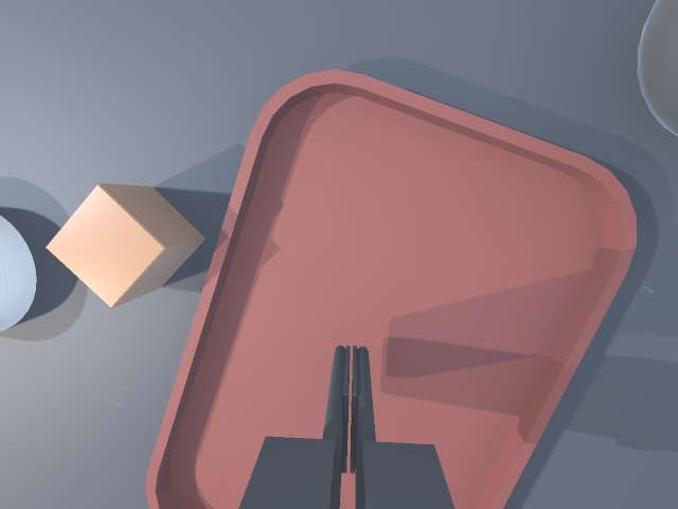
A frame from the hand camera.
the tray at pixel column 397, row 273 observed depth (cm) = 12.8
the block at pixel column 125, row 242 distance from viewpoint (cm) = 10.7
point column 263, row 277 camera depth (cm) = 13.2
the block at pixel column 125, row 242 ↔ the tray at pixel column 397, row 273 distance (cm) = 9.1
